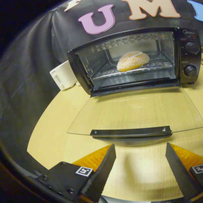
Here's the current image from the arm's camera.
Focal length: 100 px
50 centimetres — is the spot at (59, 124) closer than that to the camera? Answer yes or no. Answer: yes
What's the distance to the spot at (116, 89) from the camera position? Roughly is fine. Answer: 30 centimetres
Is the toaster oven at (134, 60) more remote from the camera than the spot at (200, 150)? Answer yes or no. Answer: yes
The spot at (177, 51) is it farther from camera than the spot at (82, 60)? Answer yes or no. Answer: no
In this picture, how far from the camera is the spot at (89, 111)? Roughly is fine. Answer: 30 centimetres
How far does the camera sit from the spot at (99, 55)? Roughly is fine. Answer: 36 centimetres
